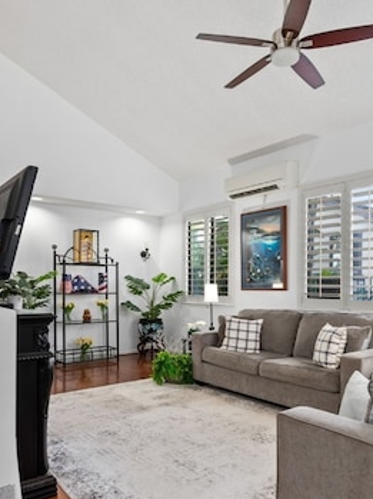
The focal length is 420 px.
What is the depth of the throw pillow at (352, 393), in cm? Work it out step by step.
Edge pixels: (360, 372), (349, 418)
True size ≈ 22.4 cm
Size in the image = sqrt((360 - 349)^2 + (418 - 372)^2) = 47 px
Depth = focal length * true size / size in the image = 420 * 22.4 / 47 = 200.2 cm
